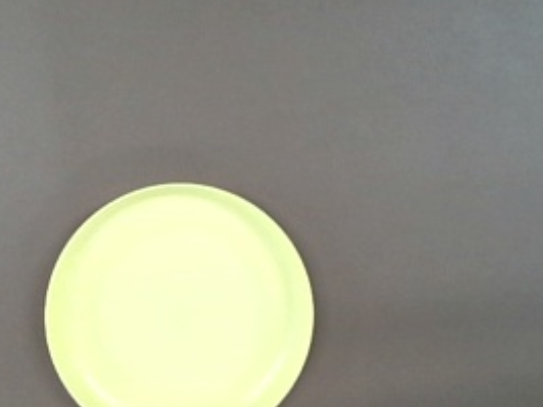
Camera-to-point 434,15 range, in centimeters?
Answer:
57.1 cm
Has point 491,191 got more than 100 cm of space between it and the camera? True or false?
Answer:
false
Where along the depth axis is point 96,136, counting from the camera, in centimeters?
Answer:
53.6 cm
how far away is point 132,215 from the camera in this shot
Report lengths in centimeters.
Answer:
53.0 cm
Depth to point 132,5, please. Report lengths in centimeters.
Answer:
54.0 cm
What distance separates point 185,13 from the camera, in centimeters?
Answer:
54.5 cm
